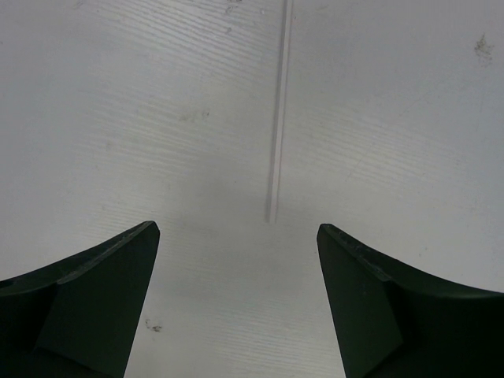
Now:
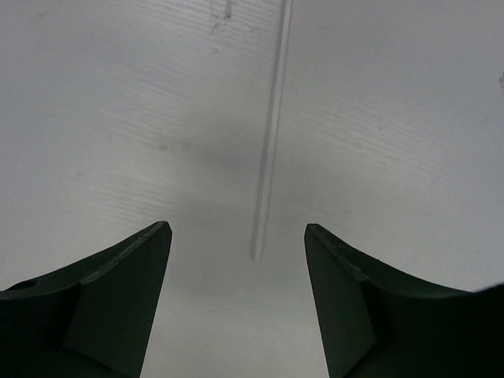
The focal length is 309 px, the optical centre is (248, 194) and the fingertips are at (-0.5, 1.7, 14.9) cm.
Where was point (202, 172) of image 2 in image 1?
[220, 139]
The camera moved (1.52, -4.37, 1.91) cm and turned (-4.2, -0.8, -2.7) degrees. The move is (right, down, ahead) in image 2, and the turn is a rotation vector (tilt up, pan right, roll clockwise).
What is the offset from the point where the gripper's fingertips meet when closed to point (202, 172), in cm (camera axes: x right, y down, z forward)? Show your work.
In image 1: (220, 139)
Lens distortion: small
Corrected for the turn = (220, 139) rotated by (4.2, 0.8, 2.7) degrees = (227, 114)
Shift in y = 114 − 172 = -58 px
Pixels from centre = 114 − 194 = -80 px
Depth = (focal length × move down − pixels from centre × move ahead) / shift = (309 × (-4.37) − (-80) × 1.91) / (-58) = (-1350.33 − (-152.8)) / (-58) = -1197.53 / (-58) = 20.6 cm
Right of the camera = (x − centre x) × depth / focal length = (202 − 248) × 20.6 / 309 = -3.1 cm
Down from the camera = (y − centre y) × depth / focal length = (172 − 194) × 20.6 / 309 = -1.5 cm
From the fingertips = (right, down, depth) − fingertips = (-3.1, -1.5, 20.6) − (-0.5, 1.7, 14.9) = (-2.6, -3.2, 5.7) cm
Between the fingers? no
